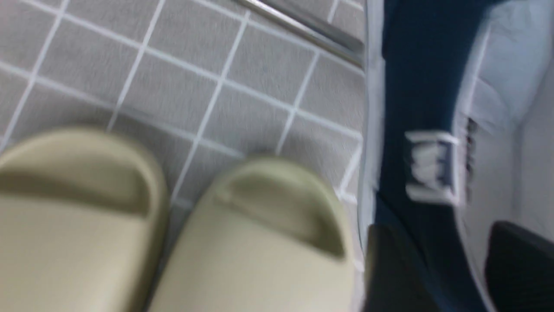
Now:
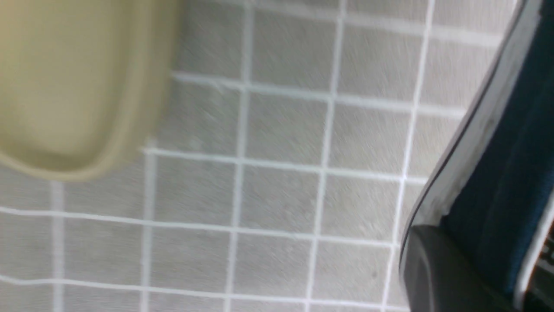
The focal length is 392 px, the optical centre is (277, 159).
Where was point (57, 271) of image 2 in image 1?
out of view
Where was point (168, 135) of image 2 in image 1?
out of view
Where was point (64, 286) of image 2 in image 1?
out of view
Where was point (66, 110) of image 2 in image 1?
out of view
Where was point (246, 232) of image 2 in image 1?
out of view
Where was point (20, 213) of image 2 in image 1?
out of view
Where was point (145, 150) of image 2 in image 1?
out of view
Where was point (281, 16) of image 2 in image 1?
out of view
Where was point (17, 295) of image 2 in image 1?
out of view
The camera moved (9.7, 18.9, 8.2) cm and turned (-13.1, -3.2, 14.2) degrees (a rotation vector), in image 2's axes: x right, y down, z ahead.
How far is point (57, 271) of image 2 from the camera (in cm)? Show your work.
Match in image 1: out of view, so can't triangulate
Estimated depth ≈ 22.3 cm
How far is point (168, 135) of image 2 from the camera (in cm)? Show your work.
Match in image 1: out of view, so can't triangulate
Estimated depth ≈ 21.0 cm
